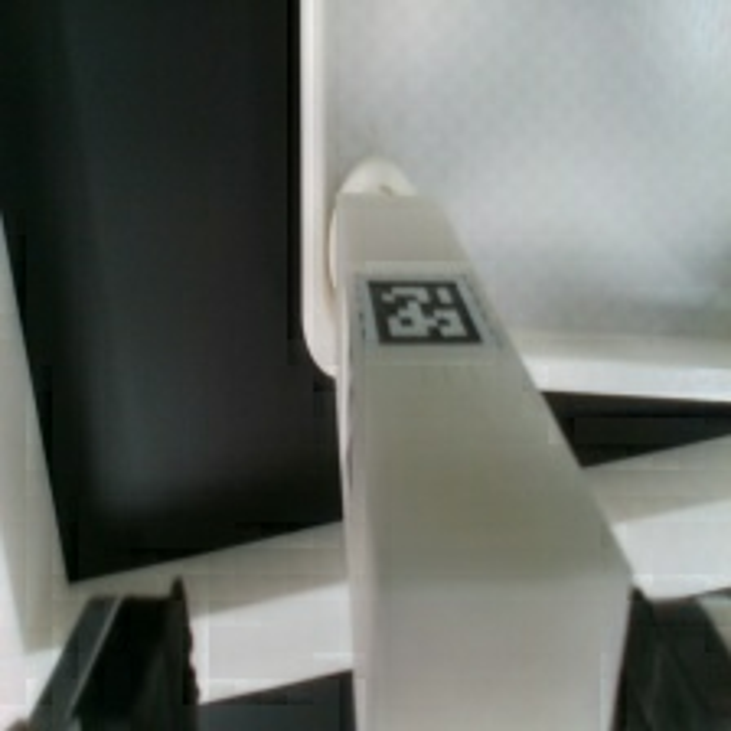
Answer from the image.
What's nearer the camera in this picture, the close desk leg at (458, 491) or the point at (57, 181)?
the close desk leg at (458, 491)
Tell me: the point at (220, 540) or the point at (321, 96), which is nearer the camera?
the point at (321, 96)
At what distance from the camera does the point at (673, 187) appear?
roughly 7.9 inches
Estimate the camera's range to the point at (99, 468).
roughly 8.5 inches
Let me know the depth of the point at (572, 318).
roughly 8.2 inches
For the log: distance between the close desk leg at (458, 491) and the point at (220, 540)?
roughly 6.8 inches
